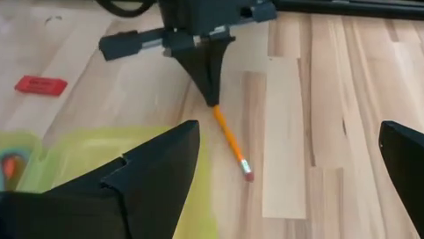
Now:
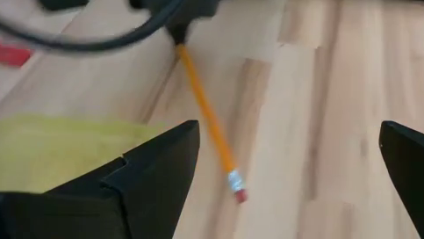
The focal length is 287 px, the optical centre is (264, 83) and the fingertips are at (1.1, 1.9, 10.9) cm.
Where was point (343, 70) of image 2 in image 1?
[320, 73]
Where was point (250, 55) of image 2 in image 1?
[248, 69]
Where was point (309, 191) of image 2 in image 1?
[310, 161]
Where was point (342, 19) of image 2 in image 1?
[314, 35]
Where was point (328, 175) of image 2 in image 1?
[322, 148]
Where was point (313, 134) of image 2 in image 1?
[306, 121]
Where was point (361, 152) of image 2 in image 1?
[343, 130]
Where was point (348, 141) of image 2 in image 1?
[333, 123]
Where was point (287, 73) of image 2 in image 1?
[279, 79]
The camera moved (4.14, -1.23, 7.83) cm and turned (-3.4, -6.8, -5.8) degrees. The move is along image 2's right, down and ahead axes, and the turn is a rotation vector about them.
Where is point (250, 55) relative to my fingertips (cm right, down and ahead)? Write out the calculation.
Match in image 1: (248, 69)
Lens distortion: small
Without the rotation = (248, 69) rotated by (3.4, 6.8, 5.8) degrees = (284, 52)
Disparity in x = 284 - 250 = 34 px
Pixels from centre = 284 - 264 = 20 px
Depth = (focal length · move right - pixels from centre · move ahead) / disparity = (287 · 4.14 - 20 · 7.83) / 34 = (1188.18 - 156.6) / 34 = 1031.58 / 34 = 30.3 cm
Right of the camera = (x - centre x) · depth / focal length = (250 - 264) · 30.3 / 287 = -1.5 cm
Down from the camera = (y - centre y) · depth / focal length = (55 - 83) · 30.3 / 287 = -3.0 cm
Offset = (right, down, depth) - fingertips = (-1.5, -3.0, 30.3) - (1.1, 1.9, 10.9) = (-2.6, -4.9, 19.4) cm
Between the fingers? no
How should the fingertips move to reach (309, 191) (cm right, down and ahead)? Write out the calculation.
Match in image 1: (310, 161)
Lens distortion: small
Without the rotation = (310, 161) rotated by (3.4, 6.8, 5.8) degrees = (337, 151)
Disparity in y = 151 - 191 = -40 px
Pixels from centre = 151 - 83 = 68 px
Depth = (focal length · move down - pixels from centre · move ahead) / disparity = (287 · (-1.23) - 68 · 7.83) / (-40) = (-353.01 - 532.44) / (-40) = -885.45 / (-40) = 22.1 cm
Right of the camera = (x - centre x) · depth / focal length = (309 - 264) · 22.1 / 287 = 3.5 cm
Down from the camera = (y - centre y) · depth / focal length = (191 - 83) · 22.1 / 287 = 8.3 cm
Offset = (right, down, depth) - fingertips = (3.5, 8.3, 22.1) - (1.1, 1.9, 10.9) = (2.4, 6.4, 11.2) cm
Between the fingers? no
